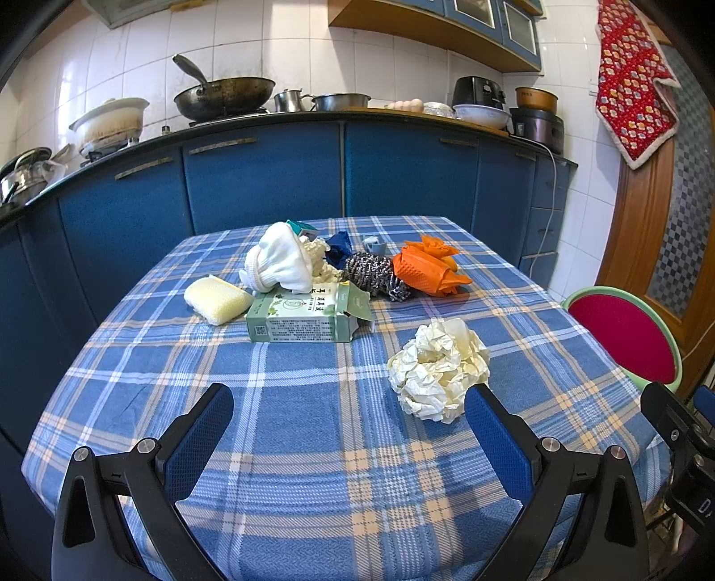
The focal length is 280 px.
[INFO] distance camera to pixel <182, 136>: 43.7 centimeters.
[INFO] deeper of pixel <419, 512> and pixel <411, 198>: Pixel <411, 198>.
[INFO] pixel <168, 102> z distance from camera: 67.3 centimeters.
